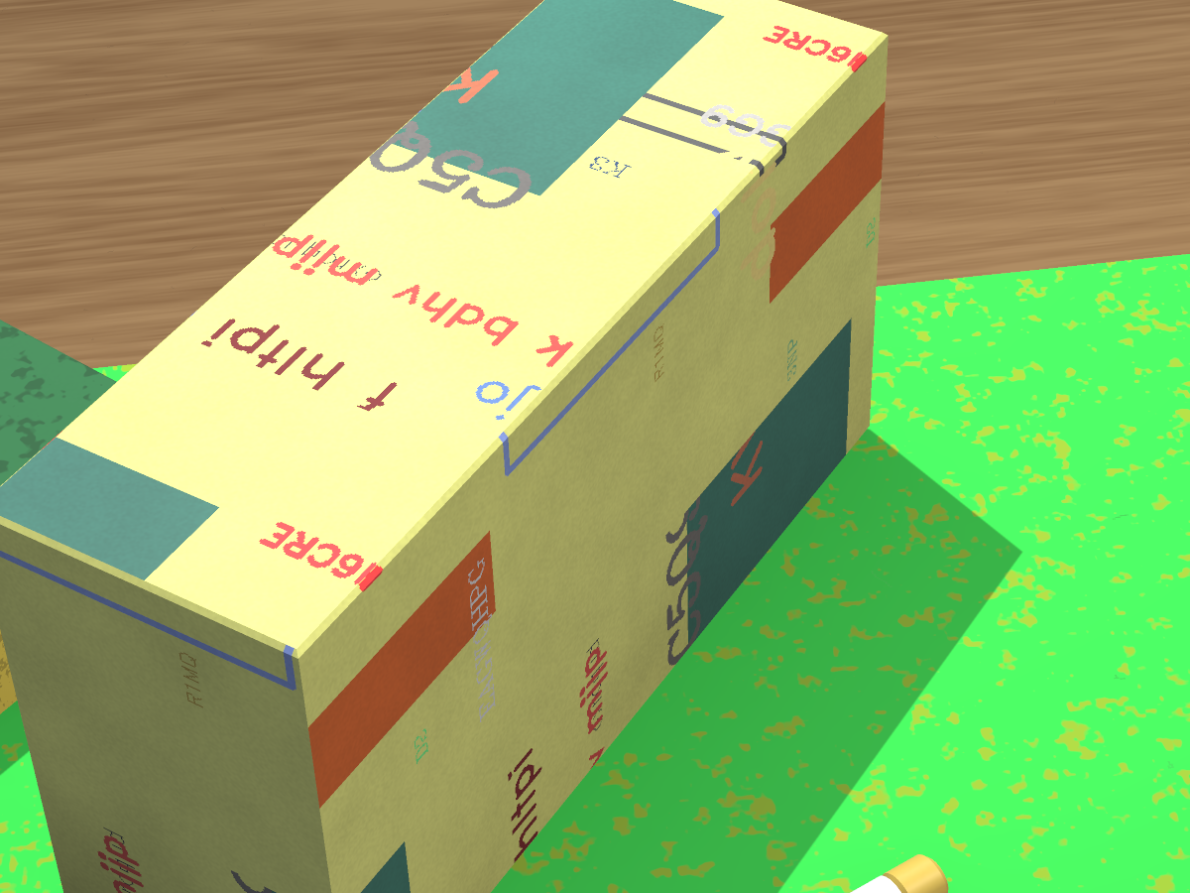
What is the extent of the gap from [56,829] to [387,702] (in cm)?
7.5

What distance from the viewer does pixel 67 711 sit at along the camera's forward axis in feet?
1.429

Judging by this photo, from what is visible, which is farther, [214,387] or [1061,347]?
[1061,347]

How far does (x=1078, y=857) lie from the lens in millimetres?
480

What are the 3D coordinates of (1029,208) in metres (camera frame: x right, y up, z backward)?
(0.332, 0.181, -2.159)

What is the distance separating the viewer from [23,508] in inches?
16.31

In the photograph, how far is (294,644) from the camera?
0.392 m

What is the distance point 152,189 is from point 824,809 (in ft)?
5.850

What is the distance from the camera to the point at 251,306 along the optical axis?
44.8 cm

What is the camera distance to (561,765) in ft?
1.592

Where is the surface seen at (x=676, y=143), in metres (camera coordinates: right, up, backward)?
(0.014, 0.051, -0.477)

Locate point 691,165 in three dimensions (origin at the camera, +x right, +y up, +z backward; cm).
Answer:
(1.6, 4.7, -47.3)

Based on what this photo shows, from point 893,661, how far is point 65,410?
6.19 inches

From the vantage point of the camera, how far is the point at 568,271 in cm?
45.2

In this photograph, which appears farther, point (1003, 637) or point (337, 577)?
point (1003, 637)

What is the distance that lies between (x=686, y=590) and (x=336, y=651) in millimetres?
120

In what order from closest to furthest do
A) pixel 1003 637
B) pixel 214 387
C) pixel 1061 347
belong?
pixel 214 387 → pixel 1003 637 → pixel 1061 347

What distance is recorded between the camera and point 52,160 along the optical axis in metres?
2.243

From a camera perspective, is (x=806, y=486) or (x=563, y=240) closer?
(x=563, y=240)

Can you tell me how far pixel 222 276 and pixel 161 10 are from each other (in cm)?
37.6

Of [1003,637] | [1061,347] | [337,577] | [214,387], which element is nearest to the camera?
[337,577]

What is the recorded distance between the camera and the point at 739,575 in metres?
0.528

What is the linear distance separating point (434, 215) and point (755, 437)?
81mm
